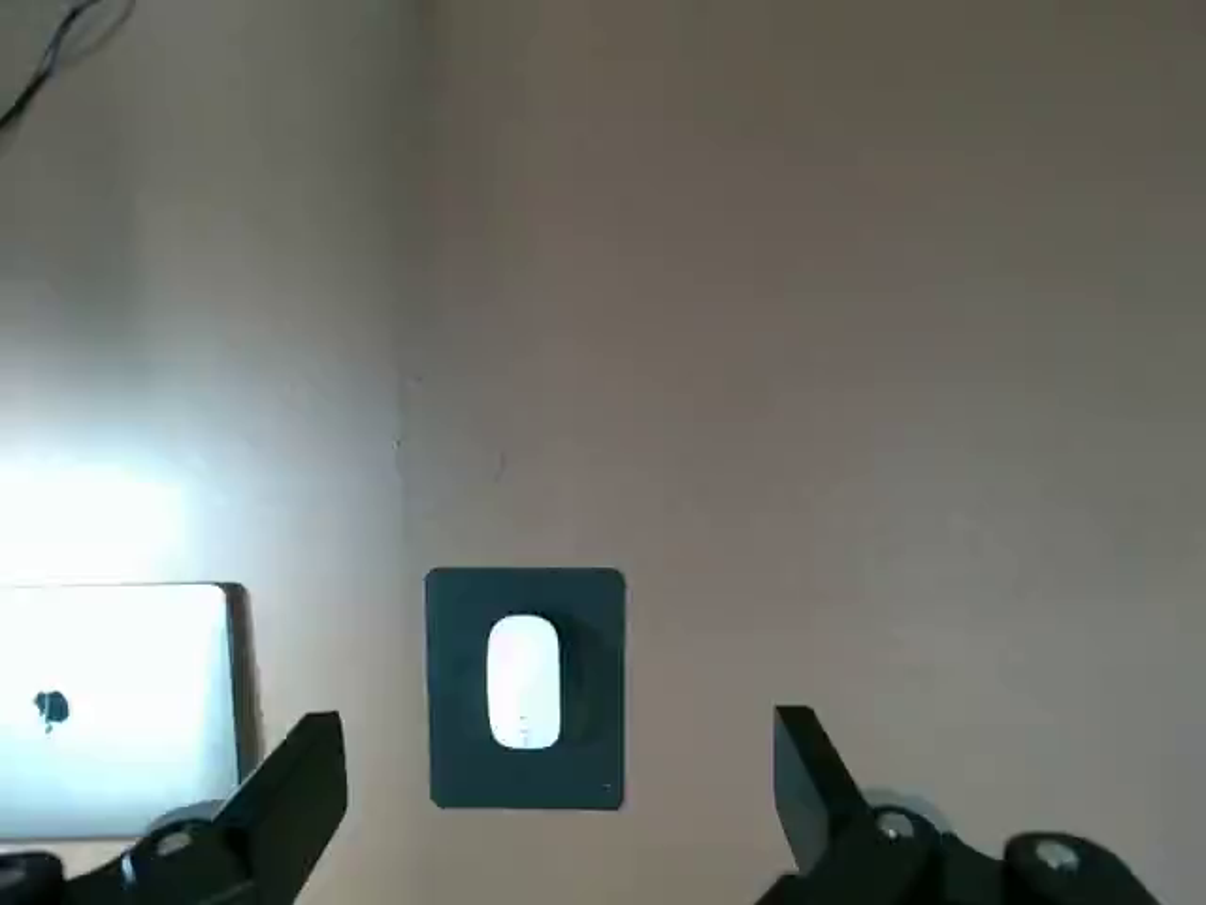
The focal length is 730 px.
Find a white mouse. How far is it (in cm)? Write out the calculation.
Pixel: (524, 645)
Edge pixels: (523, 615), (523, 749)
Span in the image = 749 - 615 = 134 px
Real span ≈ 11.0 cm
Distance = focal length × real span / span in the image = 730 × 11.0 / 134 = 59.9 cm
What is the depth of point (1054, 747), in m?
0.597
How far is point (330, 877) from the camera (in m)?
0.627
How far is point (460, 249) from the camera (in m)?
0.574
